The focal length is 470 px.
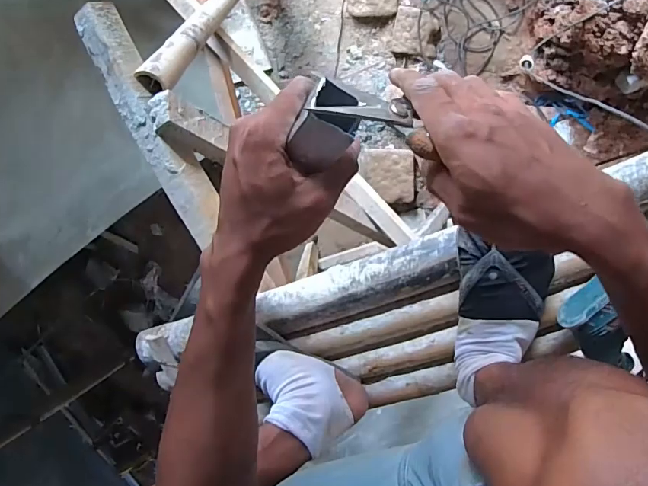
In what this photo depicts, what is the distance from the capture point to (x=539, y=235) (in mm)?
250

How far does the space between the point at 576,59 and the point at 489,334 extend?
1466mm

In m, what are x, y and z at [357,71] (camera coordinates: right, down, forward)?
(0.130, -0.719, 1.875)

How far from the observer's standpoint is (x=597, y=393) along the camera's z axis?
18.8 cm

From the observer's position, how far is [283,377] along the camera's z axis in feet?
1.90

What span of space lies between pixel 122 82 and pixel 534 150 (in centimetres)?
60.1

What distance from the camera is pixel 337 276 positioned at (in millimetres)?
601

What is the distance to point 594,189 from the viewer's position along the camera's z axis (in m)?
0.23

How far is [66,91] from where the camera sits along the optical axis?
1.13m

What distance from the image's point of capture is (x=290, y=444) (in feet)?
1.66

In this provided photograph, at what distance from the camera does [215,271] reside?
32.2 cm

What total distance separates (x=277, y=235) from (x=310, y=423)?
1.028 feet

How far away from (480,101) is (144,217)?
2468 millimetres

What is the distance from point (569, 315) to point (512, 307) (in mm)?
71

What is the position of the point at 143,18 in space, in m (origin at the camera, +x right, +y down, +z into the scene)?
(-0.722, -0.847, 1.559)

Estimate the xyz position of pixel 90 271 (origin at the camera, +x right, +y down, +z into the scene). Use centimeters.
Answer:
(-139.2, 17.6, 253.2)

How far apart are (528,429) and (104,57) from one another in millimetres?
705

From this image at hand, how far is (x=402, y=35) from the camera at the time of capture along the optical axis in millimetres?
1717
